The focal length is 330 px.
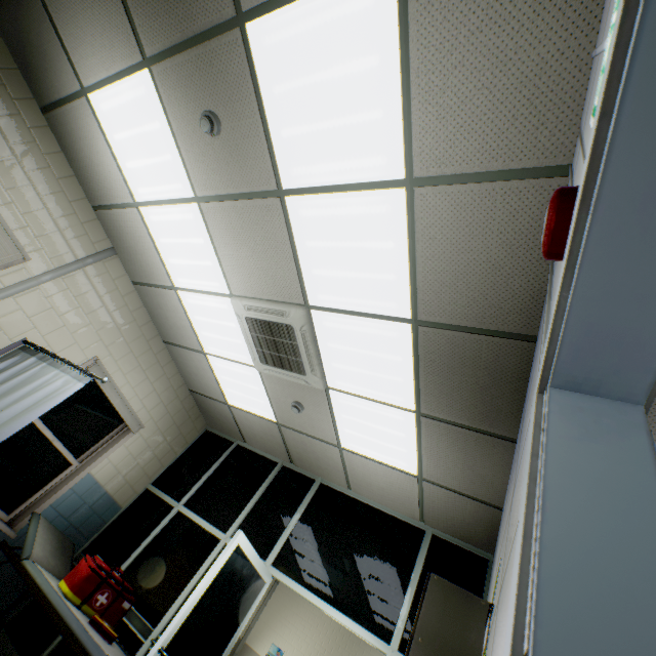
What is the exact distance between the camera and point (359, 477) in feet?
13.9

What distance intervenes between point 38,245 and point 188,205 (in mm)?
1989

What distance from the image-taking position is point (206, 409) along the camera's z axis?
566 centimetres

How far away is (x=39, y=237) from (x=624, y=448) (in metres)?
5.02

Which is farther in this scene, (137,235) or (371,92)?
(137,235)

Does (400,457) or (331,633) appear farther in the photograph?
(331,633)

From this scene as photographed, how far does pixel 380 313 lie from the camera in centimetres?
264

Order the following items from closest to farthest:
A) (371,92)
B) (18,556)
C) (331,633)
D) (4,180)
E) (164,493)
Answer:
(371,92) < (4,180) < (18,556) < (164,493) < (331,633)

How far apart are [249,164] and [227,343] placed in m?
2.27

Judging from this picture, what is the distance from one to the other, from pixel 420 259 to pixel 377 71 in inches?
42.9

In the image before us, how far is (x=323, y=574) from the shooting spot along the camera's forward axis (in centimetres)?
379

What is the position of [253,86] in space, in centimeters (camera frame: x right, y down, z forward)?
(-49, -160, 217)

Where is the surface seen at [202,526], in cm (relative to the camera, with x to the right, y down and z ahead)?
(-172, 272, 450)

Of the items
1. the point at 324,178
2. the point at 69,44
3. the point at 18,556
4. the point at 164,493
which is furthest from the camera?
the point at 164,493

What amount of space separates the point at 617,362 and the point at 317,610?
975 cm

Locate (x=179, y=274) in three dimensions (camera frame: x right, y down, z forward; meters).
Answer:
(-1.73, -0.63, 3.82)

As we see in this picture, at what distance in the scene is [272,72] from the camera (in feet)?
6.75

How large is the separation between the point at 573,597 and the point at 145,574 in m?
5.21

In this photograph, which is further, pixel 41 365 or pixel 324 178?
pixel 41 365

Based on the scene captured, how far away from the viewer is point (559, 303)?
82 cm

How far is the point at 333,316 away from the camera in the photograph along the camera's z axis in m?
2.92

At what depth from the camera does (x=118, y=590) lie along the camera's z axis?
340cm

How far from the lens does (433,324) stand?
2.46m
